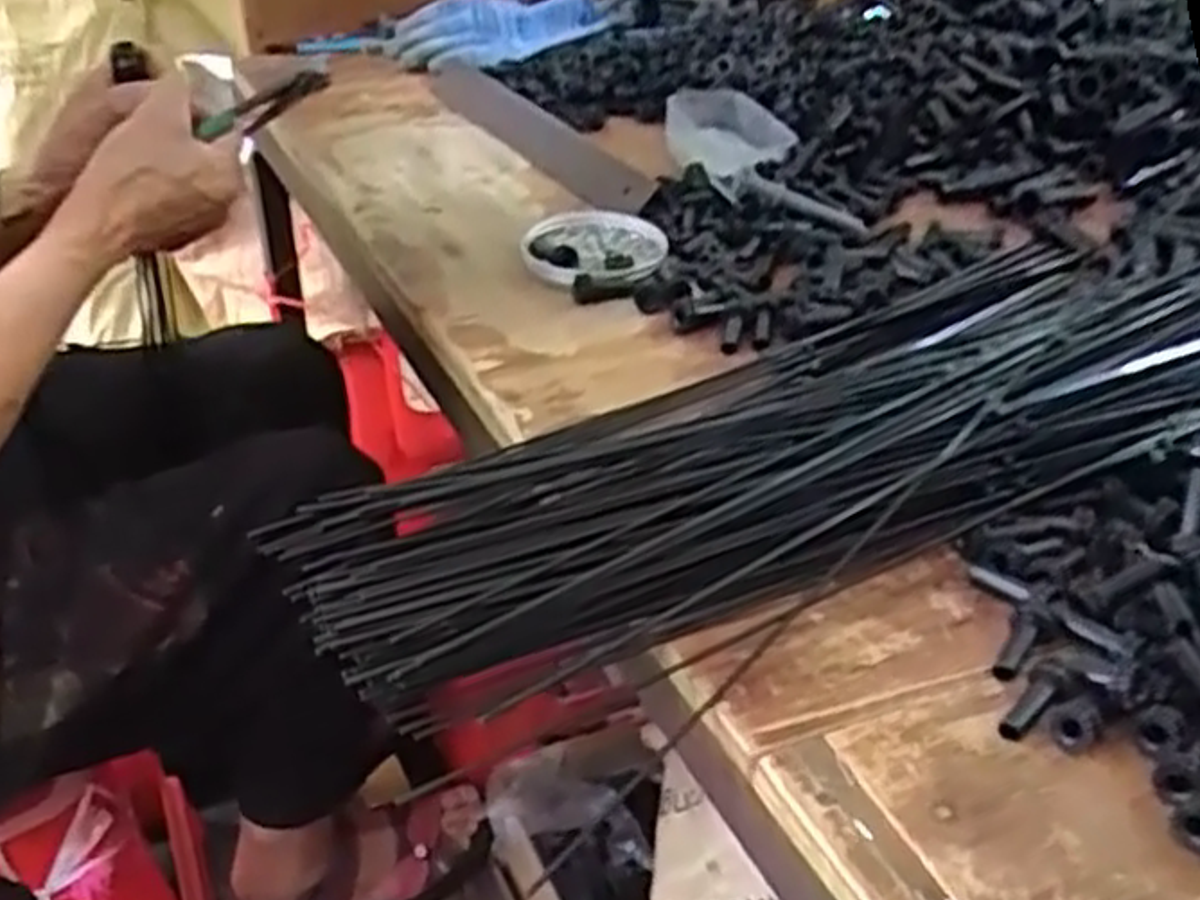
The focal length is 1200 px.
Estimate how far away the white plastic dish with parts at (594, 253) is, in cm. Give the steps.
Opposite edges: (521, 252), (668, 243)
True span: about 9.4 cm
Span in pixels = sqrt((668 - 521)^2 + (252 - 243)^2) = 147 px
Distance = focal length * true span / span in pixels = 1200 * 9.4 / 147 = 76.7 cm
